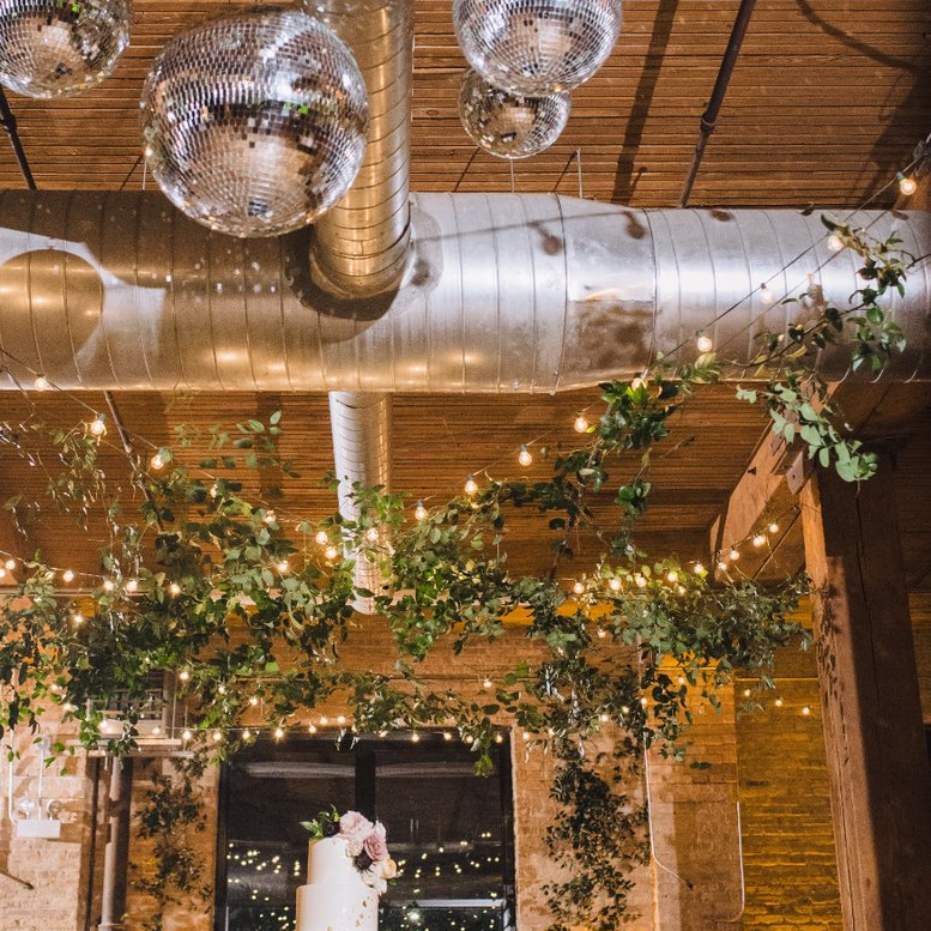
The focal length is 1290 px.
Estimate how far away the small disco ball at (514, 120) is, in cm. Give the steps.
Opposite edges: (458, 101), (565, 127)
True size ≈ 27.0 cm
Size in pixels = √((565 − 458)² + (127 − 101)²) = 110 px
Depth = focal length × true size / size in pixels = 1290 × 27.0 / 110 = 316.6 cm
